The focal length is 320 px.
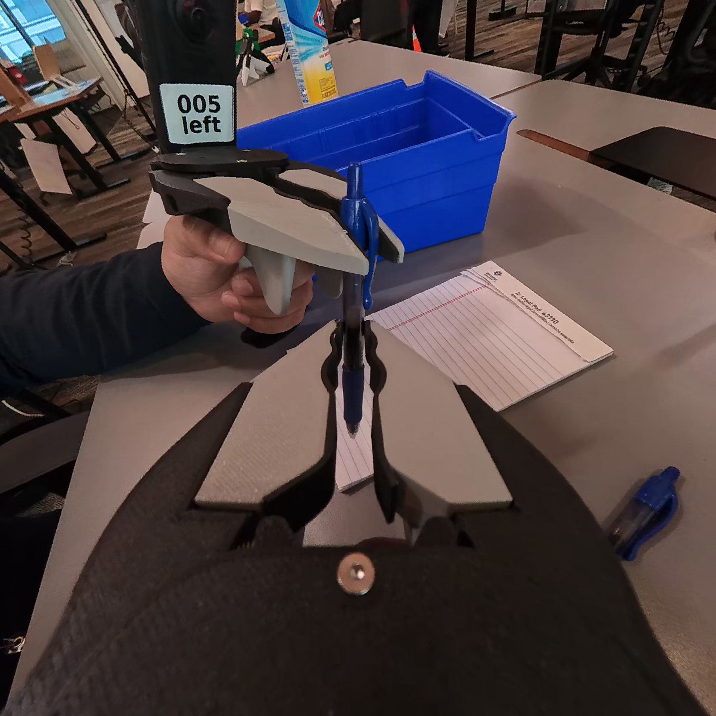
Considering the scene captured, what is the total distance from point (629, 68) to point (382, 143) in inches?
21.54

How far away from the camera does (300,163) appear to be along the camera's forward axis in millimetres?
196

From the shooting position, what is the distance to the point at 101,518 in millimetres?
220

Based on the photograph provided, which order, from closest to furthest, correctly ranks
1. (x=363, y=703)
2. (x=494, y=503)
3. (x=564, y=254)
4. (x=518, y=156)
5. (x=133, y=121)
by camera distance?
(x=363, y=703) < (x=494, y=503) < (x=564, y=254) < (x=518, y=156) < (x=133, y=121)

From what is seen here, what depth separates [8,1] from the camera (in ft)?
12.486

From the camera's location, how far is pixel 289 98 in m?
0.877

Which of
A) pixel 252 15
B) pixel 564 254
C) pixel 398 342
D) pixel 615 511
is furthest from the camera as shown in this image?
pixel 252 15

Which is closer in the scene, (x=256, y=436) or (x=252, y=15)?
(x=256, y=436)

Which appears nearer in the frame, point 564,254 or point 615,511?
point 615,511

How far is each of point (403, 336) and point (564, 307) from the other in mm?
127

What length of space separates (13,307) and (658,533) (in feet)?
1.589

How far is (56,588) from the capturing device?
0.198 m

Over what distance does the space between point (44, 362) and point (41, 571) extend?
20.5cm

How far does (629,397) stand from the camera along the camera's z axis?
20.0 cm

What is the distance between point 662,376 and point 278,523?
25.3 cm

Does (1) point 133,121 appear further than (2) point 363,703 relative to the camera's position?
Yes

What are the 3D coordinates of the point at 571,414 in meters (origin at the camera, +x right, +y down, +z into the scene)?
(0.132, 0.035, 0.200)

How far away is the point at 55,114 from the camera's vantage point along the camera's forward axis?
2.802 metres

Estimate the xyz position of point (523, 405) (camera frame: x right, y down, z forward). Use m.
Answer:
(0.108, 0.031, 0.210)

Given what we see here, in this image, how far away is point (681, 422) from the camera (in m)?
0.185

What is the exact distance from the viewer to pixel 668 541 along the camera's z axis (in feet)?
0.507

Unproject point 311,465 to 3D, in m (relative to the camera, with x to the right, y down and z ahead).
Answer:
(-0.010, 0.024, 0.071)

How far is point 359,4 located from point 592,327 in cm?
604.0
